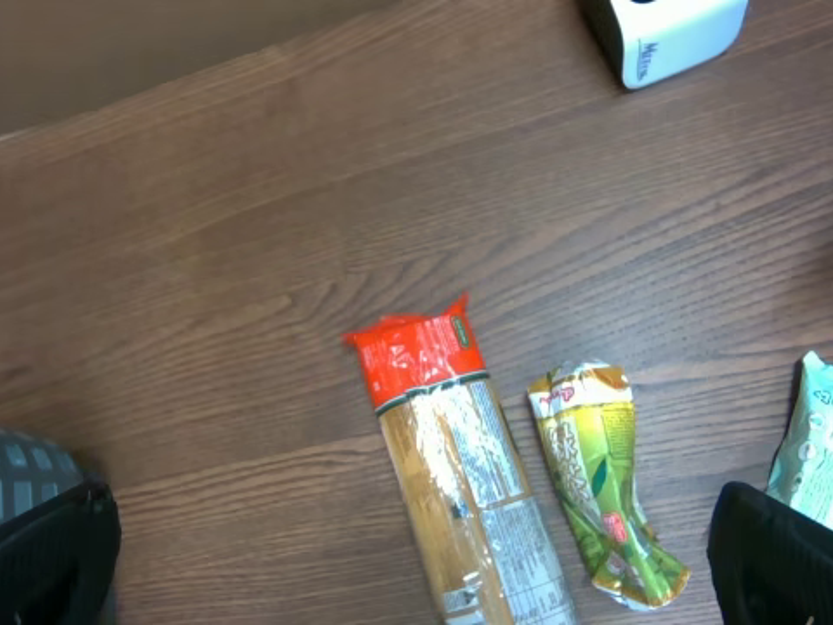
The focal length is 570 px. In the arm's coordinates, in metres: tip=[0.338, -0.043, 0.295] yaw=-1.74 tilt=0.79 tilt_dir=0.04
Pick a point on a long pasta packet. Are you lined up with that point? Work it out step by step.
Long pasta packet: at (490, 556)
Going straight down, the gripper lands at: (495, 501)
Offset right in the picture ≈ -0.005 m
Offset up in the picture ≈ -0.031 m
Picture right, in the arm's axes = (cos(yaw), sin(yaw)) = (cos(-1.74), sin(-1.74)) = (-0.168, -0.986)
Picture up, in the arm's axes = (-sin(yaw), cos(yaw)) = (0.986, -0.168)
Move = offset right × picture right + offset up × picture up = -0.005 × (-0.168, -0.986) + (-0.031) × (0.986, -0.168) = (-0.030, 0.010) m
New position = tip + move = (0.338, -0.043) + (-0.030, 0.010) = (0.308, -0.033) m
Distance to move = √((-0.030)² + 0.010²) = 0.032 m
Lined up (within 0.02 m)? 0.032 ≥ 0.02, so no
